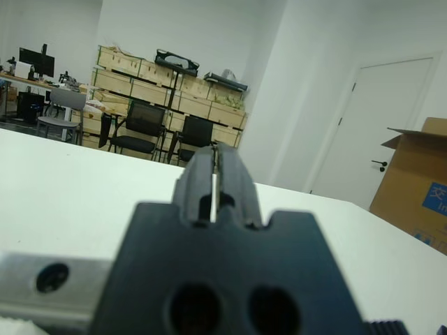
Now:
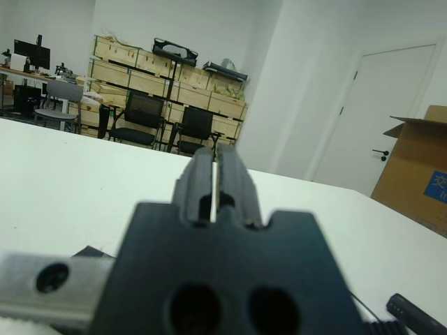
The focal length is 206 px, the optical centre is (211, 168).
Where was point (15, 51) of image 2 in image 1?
[20, 59]
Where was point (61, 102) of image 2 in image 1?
[63, 109]
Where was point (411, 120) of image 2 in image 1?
[408, 132]
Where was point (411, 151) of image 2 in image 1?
[409, 162]
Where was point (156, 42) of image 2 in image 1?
[158, 53]
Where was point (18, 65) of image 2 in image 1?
[23, 73]
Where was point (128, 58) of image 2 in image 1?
[131, 68]
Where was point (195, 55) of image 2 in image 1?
[197, 66]
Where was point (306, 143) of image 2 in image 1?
[305, 152]
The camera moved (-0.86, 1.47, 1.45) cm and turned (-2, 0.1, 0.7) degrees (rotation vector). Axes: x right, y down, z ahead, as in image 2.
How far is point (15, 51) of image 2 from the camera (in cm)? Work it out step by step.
Same point in image 1: (20, 59)
Lens distortion: too large to triangulate
Depth ≈ 279.7 cm
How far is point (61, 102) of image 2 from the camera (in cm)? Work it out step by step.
Same point in image 1: (63, 109)
Lens distortion: small
With the camera's turn undone = (63, 109) rotated by (2, -0.1, -0.7) degrees = (60, 103)
Parallax in x = 60 - 61 = -1 px, too small to triangulate
Depth ≈ 227.4 cm
